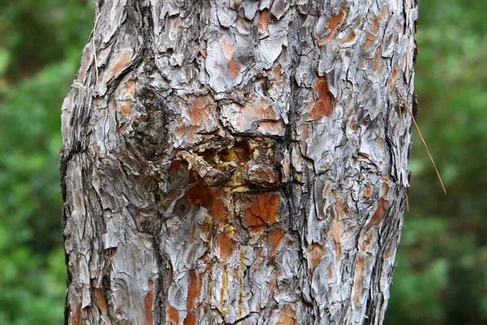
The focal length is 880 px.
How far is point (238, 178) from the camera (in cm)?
55.1
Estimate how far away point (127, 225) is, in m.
0.578
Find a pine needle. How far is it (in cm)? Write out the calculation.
Location: (425, 145)
Opposite edges: (398, 92), (446, 194)
Apparent size = √((446 − 398)² + (194 − 92)²) = 113 px
True size ≈ 8.0 cm
Distance = focal length × true size ÷ apparent size = 880 × 8.0 ÷ 113 = 62.3 cm
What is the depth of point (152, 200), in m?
0.567
